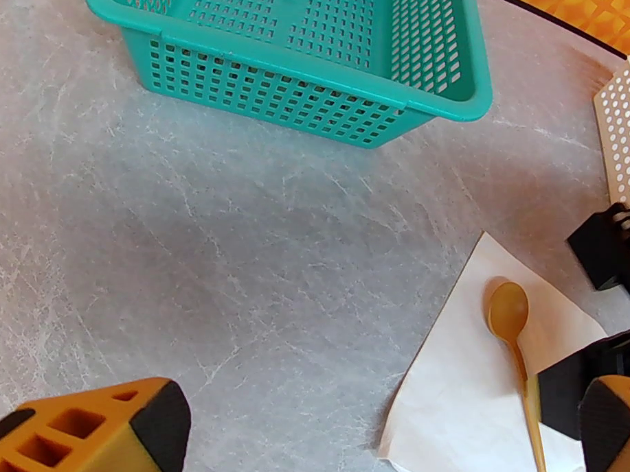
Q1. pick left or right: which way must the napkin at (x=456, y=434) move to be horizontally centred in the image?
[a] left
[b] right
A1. a

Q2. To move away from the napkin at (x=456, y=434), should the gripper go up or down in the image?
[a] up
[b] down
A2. a

